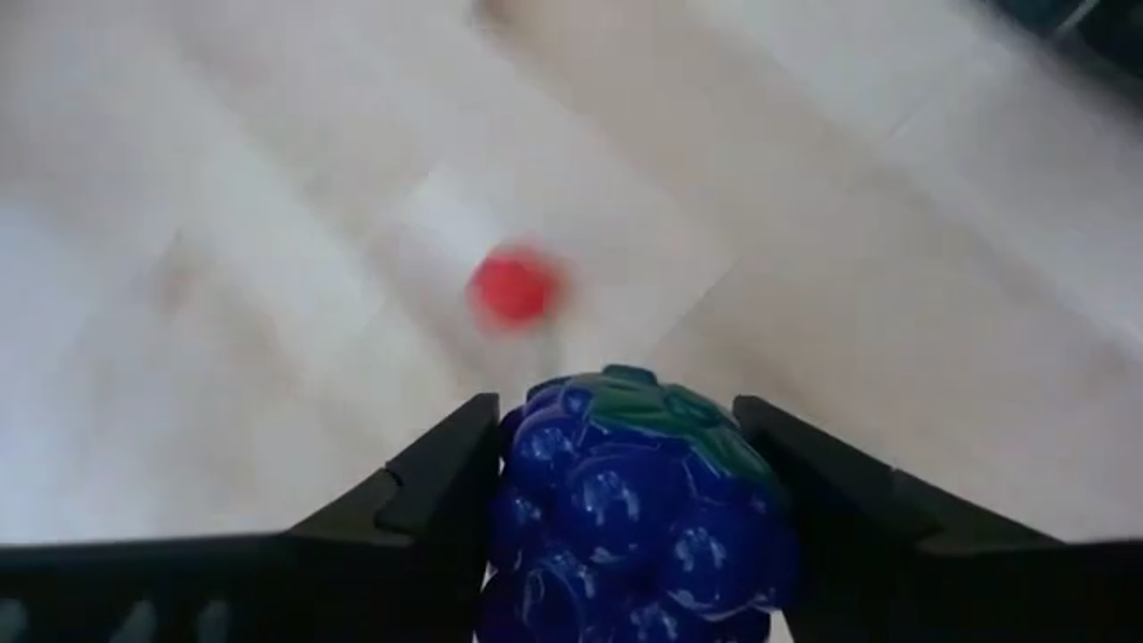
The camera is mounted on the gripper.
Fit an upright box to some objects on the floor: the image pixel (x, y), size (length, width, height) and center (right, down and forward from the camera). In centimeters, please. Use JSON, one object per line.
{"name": "small red ball", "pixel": [517, 286], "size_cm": [2.5, 2.4, 2.1], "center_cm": [-1.6, -1.0, 18.4]}

